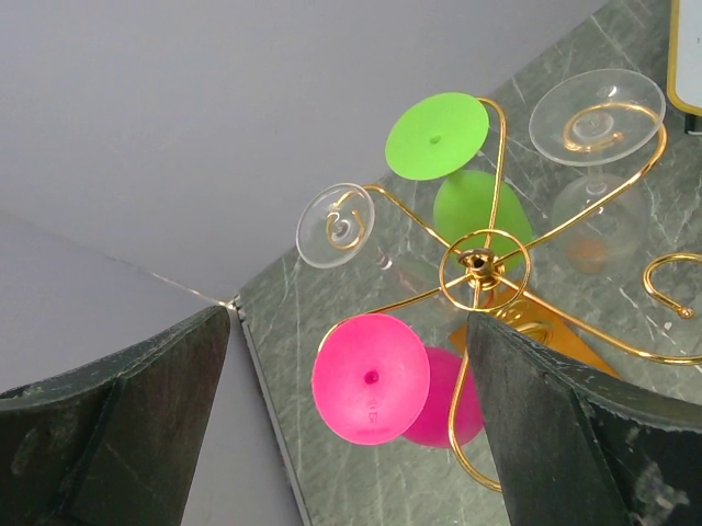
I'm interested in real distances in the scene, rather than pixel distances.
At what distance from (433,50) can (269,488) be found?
2.230 feet

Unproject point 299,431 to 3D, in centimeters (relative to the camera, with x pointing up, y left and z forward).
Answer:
(-25.1, 7.5, 64.8)

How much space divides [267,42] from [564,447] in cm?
56.1

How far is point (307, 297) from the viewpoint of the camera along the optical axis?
742mm

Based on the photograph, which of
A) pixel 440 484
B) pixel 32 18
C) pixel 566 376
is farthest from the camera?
pixel 440 484

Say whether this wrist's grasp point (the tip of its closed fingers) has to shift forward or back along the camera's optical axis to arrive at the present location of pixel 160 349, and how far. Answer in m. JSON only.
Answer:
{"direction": "back", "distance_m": 0.044}

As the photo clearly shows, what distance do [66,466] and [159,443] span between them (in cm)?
3.3

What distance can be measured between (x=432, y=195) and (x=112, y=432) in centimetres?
66.0

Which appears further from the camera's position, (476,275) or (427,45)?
(427,45)

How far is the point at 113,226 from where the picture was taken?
24.28 inches

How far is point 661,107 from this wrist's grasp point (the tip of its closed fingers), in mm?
210

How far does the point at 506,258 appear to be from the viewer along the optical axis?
0.269m

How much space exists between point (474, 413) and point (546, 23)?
63.2 cm

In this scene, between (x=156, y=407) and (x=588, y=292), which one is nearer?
(x=156, y=407)

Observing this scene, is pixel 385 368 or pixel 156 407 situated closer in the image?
pixel 156 407

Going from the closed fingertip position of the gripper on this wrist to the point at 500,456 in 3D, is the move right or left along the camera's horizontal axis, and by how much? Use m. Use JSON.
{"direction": "right", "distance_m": 0.040}

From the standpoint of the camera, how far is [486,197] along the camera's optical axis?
0.346 meters

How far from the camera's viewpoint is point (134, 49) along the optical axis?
18.60 inches

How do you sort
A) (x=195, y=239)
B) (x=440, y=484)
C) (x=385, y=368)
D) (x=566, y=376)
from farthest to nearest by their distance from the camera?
(x=195, y=239)
(x=440, y=484)
(x=385, y=368)
(x=566, y=376)

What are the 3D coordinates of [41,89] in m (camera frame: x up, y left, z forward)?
(0.192, 0.336, 0.462)

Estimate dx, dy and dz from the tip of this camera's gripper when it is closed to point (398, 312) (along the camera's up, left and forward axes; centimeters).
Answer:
(-5.2, -7.2, 49.6)

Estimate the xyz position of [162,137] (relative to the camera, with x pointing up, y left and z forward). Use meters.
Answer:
(0.168, 0.244, 0.557)

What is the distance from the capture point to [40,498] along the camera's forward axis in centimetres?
6.4

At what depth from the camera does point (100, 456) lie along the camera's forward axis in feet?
0.250

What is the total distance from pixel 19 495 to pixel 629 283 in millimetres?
590

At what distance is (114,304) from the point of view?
590 millimetres

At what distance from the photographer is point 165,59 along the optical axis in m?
0.493
